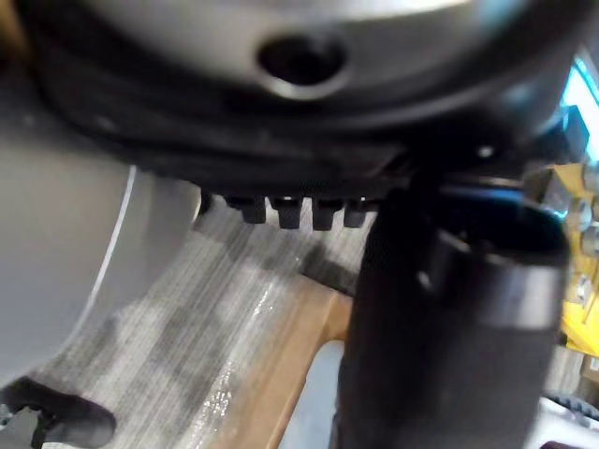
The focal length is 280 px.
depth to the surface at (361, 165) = 2 in
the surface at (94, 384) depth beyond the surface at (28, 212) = 18 in
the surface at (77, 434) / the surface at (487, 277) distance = 28 in
